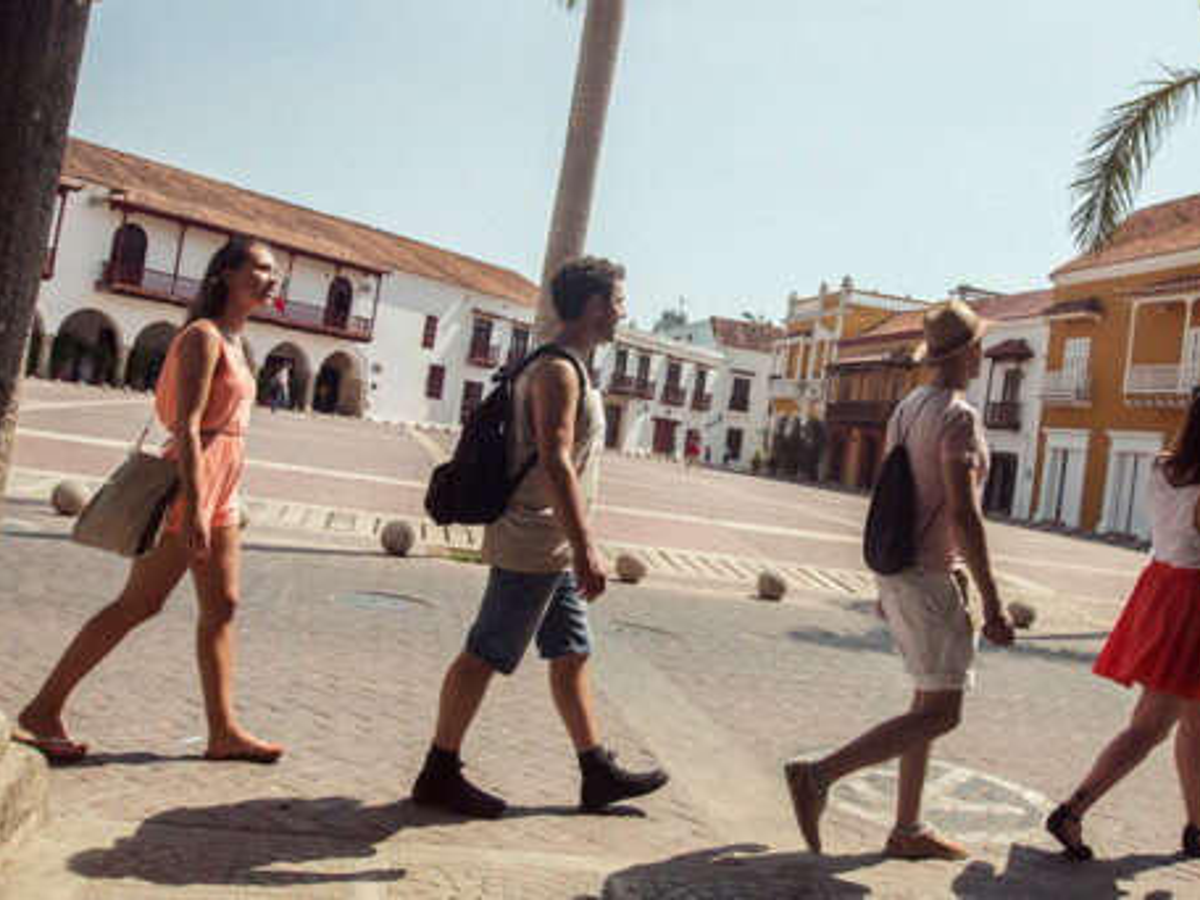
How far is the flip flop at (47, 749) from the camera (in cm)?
323.2
